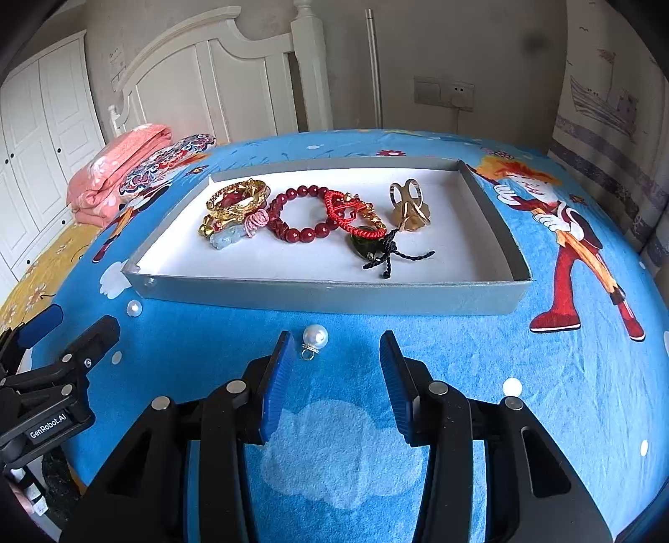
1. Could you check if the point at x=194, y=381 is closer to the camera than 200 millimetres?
yes
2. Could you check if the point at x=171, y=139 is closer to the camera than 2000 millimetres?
yes
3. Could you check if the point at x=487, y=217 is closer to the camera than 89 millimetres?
no
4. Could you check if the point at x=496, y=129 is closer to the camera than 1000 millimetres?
yes
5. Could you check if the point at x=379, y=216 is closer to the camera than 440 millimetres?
yes
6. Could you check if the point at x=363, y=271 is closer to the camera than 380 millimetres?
yes
